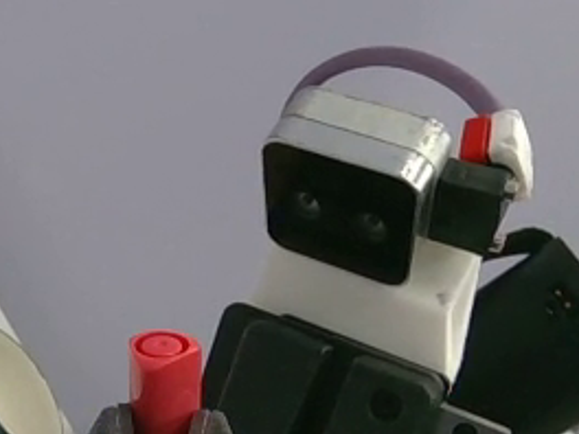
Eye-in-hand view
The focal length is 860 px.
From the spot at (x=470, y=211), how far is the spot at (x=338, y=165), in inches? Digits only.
1.4
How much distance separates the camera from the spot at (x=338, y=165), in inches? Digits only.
8.2
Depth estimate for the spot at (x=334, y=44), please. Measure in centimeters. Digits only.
87.2
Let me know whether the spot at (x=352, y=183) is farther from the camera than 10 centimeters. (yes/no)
yes
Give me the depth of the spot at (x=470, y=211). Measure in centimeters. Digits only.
21.6
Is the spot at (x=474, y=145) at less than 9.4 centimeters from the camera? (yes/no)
no
